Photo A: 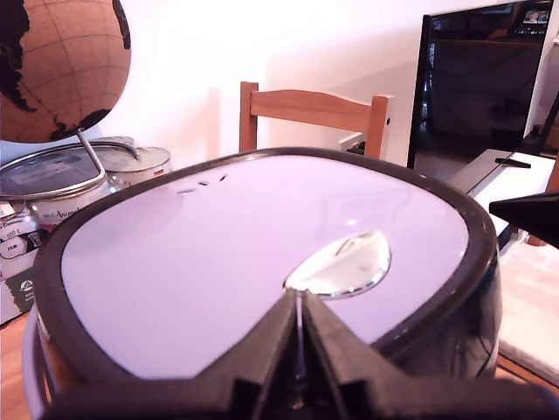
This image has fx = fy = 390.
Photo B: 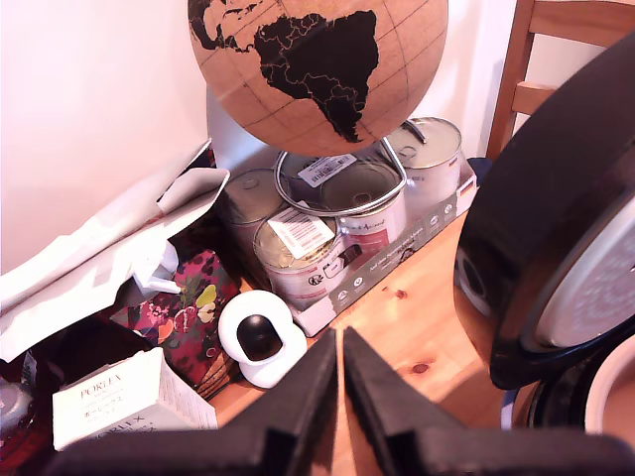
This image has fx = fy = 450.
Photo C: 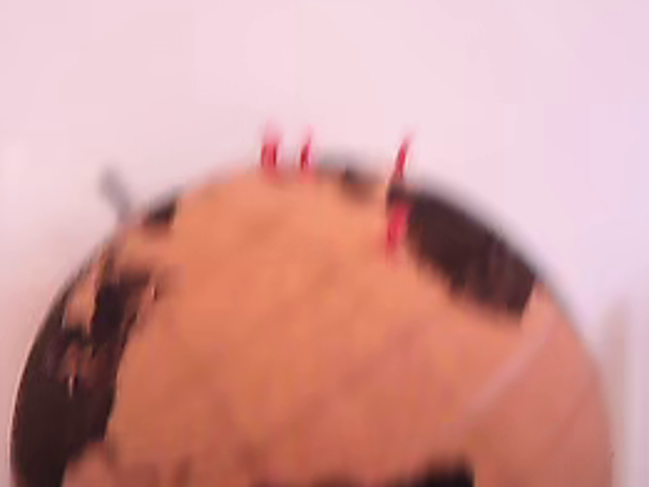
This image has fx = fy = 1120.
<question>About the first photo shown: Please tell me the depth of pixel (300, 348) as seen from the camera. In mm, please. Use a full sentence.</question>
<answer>The camera sees pixel (300, 348) at a depth of 121 mm.</answer>
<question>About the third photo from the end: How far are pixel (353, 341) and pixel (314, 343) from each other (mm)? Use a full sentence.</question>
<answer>A straight line from pixel (353, 341) to pixel (314, 343) would be 10 mm long.</answer>
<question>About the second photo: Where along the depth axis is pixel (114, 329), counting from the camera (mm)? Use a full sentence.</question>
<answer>Pixel (114, 329) lies at roughly 408 mm from the camera.</answer>
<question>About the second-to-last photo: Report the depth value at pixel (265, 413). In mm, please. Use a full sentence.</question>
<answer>In camera coordinates, pixel (265, 413) has a depth of 85 mm.</answer>
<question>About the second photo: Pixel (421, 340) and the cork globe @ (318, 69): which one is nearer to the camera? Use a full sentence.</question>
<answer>Depth-wise, of pixel (421, 340) and the cork globe @ (318, 69), the nearer is the cork globe @ (318, 69).</answer>
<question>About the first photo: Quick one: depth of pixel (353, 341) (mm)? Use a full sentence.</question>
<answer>The range from the camera to pixel (353, 341) is 93 mm.</answer>
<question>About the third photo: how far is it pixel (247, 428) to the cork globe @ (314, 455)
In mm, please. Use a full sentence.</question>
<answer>Taking depth into account, pixel (247, 428) and the cork globe @ (314, 455) are 23 mm apart.</answer>
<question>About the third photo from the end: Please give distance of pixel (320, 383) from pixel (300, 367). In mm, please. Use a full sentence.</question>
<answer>Between pixel (320, 383) and pixel (300, 367), the distance is 24 mm.</answer>
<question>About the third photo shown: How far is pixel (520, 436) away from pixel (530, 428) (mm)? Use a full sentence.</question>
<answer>Between pixel (520, 436) and pixel (530, 428), the distance is 5 mm.</answer>
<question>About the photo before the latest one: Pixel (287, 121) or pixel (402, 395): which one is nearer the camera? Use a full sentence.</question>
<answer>For pixel (287, 121) versus pixel (402, 395), closer to the camera is pixel (402, 395).</answer>
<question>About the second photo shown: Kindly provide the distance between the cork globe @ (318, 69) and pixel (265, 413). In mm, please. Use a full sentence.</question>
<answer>The distance from the cork globe @ (318, 69) to pixel (265, 413) is 314 mm.</answer>
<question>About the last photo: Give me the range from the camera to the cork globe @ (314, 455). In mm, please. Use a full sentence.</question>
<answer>In camera coordinates, the cork globe @ (314, 455) has a depth of 348 mm.</answer>
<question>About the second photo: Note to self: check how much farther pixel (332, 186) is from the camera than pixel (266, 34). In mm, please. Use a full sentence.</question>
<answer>Along the viewing axis, pixel (332, 186) lies beyond pixel (266, 34) by 196 mm.</answer>
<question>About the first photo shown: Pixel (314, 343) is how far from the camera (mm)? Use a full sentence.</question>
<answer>By my estimate, pixel (314, 343) is 97 mm from the camera.</answer>
